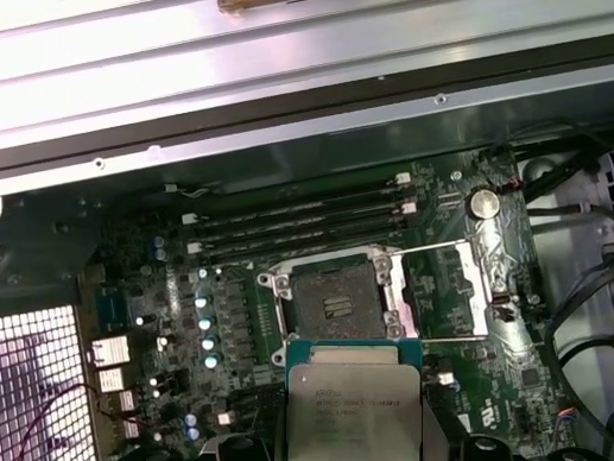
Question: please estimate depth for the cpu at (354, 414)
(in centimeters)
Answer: 15.0 centimeters

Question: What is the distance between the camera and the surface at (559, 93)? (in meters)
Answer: 0.187 meters

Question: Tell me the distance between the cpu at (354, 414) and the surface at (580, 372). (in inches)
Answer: 10.1 inches

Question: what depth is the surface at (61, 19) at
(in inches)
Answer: 14.7 inches

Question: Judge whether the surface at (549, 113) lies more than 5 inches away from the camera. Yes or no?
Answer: yes

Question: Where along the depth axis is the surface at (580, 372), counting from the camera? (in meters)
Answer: 0.329 meters

